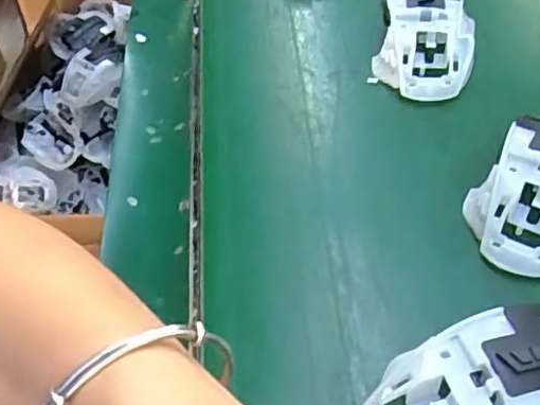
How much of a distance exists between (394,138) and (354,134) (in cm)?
2.6

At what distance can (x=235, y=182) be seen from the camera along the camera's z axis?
400 mm

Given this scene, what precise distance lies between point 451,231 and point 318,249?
76 mm

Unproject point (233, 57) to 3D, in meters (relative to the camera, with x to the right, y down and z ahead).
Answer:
(-0.028, -0.110, 0.494)

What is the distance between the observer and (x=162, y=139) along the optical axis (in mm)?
426

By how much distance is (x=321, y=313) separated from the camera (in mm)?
331

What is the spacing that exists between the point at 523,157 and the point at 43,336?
0.255 metres

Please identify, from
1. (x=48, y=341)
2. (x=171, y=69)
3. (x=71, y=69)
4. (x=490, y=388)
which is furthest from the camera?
(x=71, y=69)

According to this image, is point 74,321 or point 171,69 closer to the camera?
point 74,321

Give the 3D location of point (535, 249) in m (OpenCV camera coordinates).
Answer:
(0.137, 0.024, 0.328)

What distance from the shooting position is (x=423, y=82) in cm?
42.2

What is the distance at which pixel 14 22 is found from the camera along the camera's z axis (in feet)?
5.814

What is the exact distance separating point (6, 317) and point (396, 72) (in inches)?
11.81

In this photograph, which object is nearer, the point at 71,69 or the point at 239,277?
the point at 239,277

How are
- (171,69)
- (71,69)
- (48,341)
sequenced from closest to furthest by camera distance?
1. (48,341)
2. (171,69)
3. (71,69)

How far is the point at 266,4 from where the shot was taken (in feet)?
1.718

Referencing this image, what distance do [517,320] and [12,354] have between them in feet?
0.671

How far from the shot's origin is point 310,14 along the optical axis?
513 millimetres

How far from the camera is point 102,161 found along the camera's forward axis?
892 mm

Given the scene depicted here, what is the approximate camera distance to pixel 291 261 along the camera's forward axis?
351mm

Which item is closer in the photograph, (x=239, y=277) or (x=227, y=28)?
(x=239, y=277)

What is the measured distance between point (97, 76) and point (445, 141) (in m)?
0.604

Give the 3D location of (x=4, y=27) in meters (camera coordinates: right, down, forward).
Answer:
(-0.705, -0.466, 1.761)
